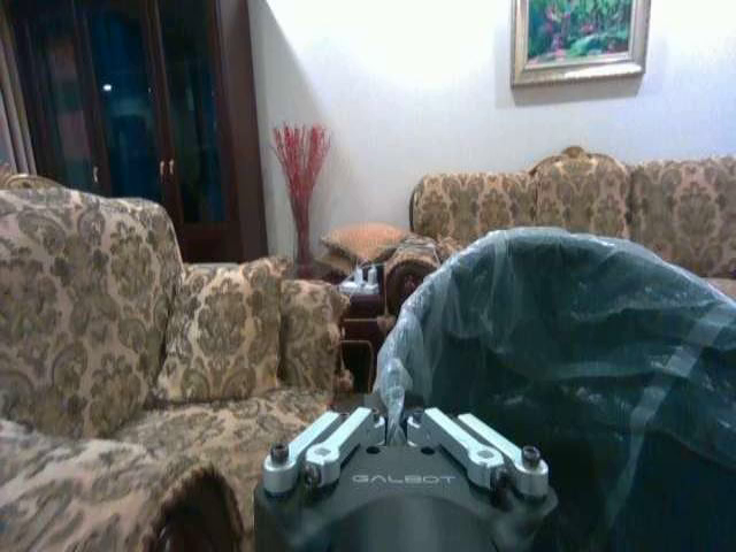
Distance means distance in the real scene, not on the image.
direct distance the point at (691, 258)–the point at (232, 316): 2.42 meters.
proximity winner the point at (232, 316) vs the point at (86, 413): The point at (86, 413).
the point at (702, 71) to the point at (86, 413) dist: 3.35 meters.
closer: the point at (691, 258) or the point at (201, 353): The point at (201, 353).
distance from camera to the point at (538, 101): 2.48 meters.
